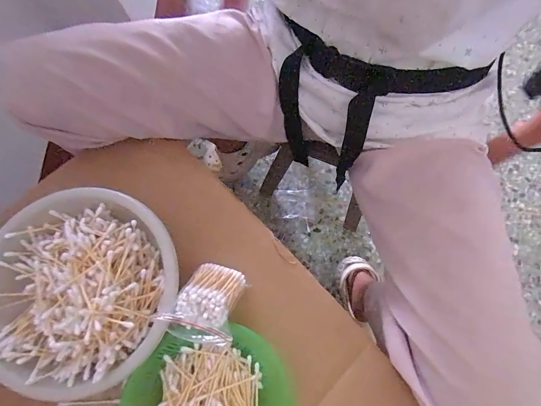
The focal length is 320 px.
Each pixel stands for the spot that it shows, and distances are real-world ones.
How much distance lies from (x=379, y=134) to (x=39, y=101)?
399 mm

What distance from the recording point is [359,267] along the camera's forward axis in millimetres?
716

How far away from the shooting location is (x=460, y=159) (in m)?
0.383

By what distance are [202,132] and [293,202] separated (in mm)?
425

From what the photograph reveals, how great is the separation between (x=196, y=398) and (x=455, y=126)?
0.432 meters

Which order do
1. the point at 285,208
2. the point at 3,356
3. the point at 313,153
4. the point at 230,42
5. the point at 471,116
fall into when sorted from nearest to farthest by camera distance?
the point at 3,356 → the point at 471,116 → the point at 230,42 → the point at 313,153 → the point at 285,208

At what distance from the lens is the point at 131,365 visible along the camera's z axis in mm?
304

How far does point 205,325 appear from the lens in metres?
0.315

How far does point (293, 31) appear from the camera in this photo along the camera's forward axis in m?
0.409

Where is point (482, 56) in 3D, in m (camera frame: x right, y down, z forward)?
(0.223, -0.153, 0.318)

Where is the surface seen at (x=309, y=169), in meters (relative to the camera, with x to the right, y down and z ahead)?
(0.113, -0.094, 0.884)

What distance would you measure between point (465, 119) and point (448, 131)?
0.088 feet

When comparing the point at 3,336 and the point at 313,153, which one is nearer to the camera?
the point at 3,336

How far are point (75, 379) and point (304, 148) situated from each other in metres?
0.422

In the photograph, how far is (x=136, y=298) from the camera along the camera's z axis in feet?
1.110

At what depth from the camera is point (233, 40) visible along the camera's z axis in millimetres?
430

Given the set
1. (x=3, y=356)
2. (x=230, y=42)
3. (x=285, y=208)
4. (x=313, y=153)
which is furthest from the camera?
(x=285, y=208)

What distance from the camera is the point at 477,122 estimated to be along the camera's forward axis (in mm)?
391

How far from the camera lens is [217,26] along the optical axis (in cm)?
42.1

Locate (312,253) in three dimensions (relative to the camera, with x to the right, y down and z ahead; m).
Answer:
(0.115, 0.133, 0.831)

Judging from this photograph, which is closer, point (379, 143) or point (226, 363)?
point (226, 363)

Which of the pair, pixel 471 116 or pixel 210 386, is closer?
pixel 210 386

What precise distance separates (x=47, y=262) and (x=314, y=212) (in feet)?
2.033
